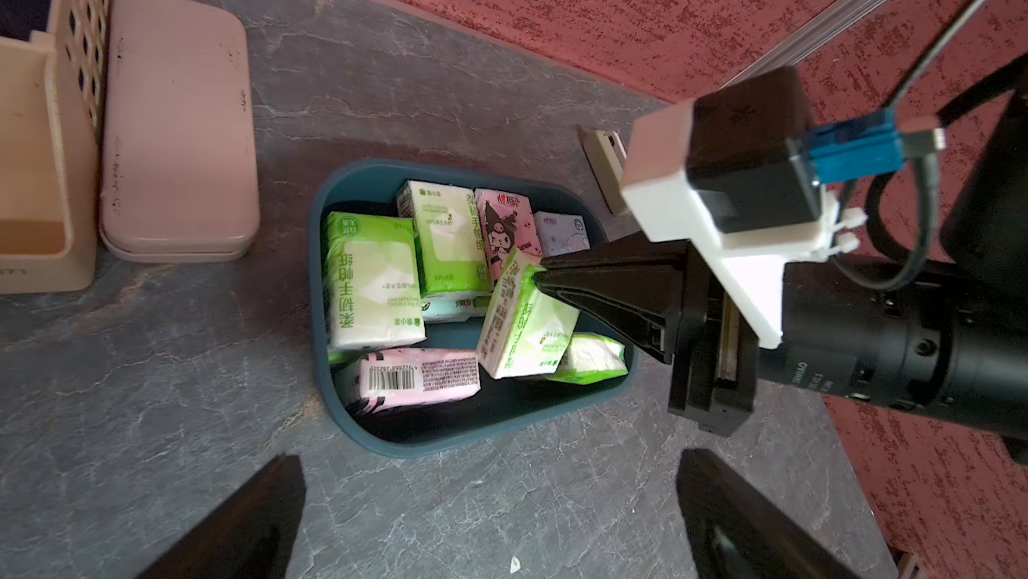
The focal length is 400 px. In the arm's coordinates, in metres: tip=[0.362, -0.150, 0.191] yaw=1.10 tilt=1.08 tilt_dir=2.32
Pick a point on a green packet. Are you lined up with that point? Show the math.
Green packet: pixel (369, 261)
Spot straight below the gripper: (325, 479)
Error right in the picture ≈ -0.009 m (measured parallel to the ground, though from here the point appears right of the landing spot)
Error up in the picture ≈ 0.102 m
Picture right, in the arm's axes = (cos(yaw), sin(yaw)) = (cos(1.10), sin(1.10)) = (0.454, 0.891)
Picture up, in the arm's axes = (-sin(yaw), cos(yaw)) = (-0.891, 0.454)
Move = error right · picture right + error up · picture up = -0.009 · (0.454, 0.891) + 0.102 · (-0.891, 0.454) = (-0.095, 0.038) m
Goal = tip + move = (0.362, -0.150) + (-0.095, 0.038) = (0.267, -0.112) m
Distance to move = √((-0.095)² + 0.038²) = 0.102 m
Lined up (within 0.02 m)? 0.102 ≥ 0.02, so no
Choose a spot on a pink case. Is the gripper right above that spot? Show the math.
Pink case: pixel (177, 141)
Spot straight below the gripper: (325, 479)
Error right in the picture ≈ -0.118 m
Error up in the picture ≈ 0.157 m
Picture right, in the arm's axes = (cos(yaw), sin(yaw)) = (cos(1.10), sin(1.10)) = (0.454, 0.891)
Picture up, in the arm's axes = (-sin(yaw), cos(yaw)) = (-0.891, 0.454)
Move = error right · picture right + error up · picture up = -0.118 · (0.454, 0.891) + 0.157 · (-0.891, 0.454) = (-0.193, -0.034) m
Goal = tip + move = (0.362, -0.150) + (-0.193, -0.034) = (0.169, -0.184) m
Distance to move = √((-0.193)² + (-0.034)²) = 0.196 m
Lined up (within 0.02 m)? 0.196 ≥ 0.02, so no
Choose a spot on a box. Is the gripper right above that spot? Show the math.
Box: pixel (529, 322)
Spot straight below the gripper: (325, 479)
Error right in the picture ≈ 0.080 m
Error up in the picture ≈ 0.074 m
Picture right, in the arm's axes = (cos(yaw), sin(yaw)) = (cos(1.10), sin(1.10)) = (0.454, 0.891)
Picture up, in the arm's axes = (-sin(yaw), cos(yaw)) = (-0.891, 0.454)
Move = error right · picture right + error up · picture up = 0.080 · (0.454, 0.891) + 0.074 · (-0.891, 0.454) = (-0.030, 0.105) m
Goal = tip + move = (0.362, -0.150) + (-0.030, 0.105) = (0.332, -0.045) m
Distance to move = √((-0.030)² + 0.105²) = 0.109 m
Lined up (within 0.02 m)? 0.109 ≥ 0.02, so no
